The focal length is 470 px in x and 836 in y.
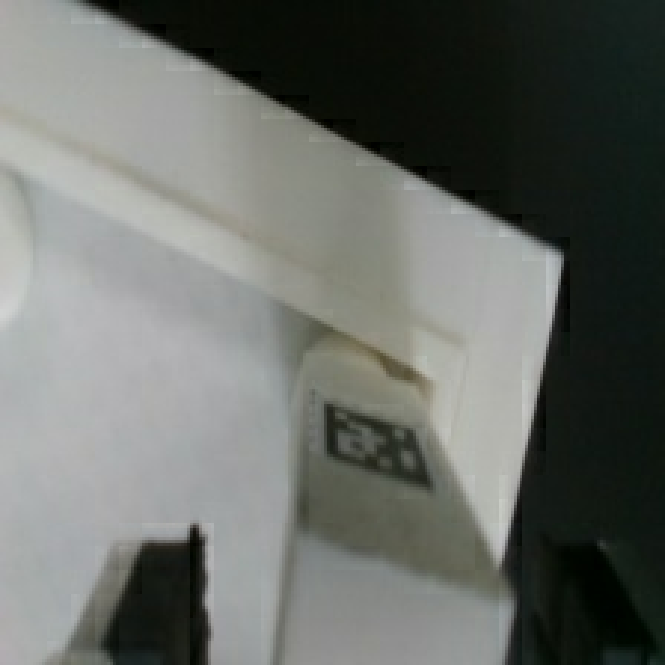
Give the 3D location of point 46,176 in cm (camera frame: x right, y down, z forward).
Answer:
(-7.5, -2.2, 12.1)

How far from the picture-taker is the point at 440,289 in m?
0.124

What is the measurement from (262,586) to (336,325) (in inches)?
2.51

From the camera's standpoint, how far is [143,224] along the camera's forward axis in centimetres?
12.2

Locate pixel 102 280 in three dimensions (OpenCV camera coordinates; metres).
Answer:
(-0.072, -0.008, 0.145)

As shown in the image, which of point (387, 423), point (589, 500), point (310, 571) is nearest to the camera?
point (310, 571)

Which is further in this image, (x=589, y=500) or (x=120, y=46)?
(x=589, y=500)

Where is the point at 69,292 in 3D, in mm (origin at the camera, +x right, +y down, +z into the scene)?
(-82, -6, 145)

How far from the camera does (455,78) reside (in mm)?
146

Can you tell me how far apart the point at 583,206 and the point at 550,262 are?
1.55 inches

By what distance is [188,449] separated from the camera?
0.497 feet

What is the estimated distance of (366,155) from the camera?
4.75 inches

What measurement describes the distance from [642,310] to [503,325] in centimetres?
6.6

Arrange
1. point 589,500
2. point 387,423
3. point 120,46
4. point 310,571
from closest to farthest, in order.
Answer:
point 310,571 → point 387,423 → point 120,46 → point 589,500

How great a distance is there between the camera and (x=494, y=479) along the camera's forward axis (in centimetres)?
12.9

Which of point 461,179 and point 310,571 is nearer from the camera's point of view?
point 310,571

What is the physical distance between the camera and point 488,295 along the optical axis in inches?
4.89

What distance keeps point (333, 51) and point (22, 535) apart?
132 mm

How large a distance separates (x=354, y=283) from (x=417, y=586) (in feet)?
0.211

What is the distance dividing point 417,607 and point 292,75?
0.105 m

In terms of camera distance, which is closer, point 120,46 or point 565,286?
point 120,46

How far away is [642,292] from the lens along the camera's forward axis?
0.156 metres

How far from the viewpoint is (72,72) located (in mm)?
116
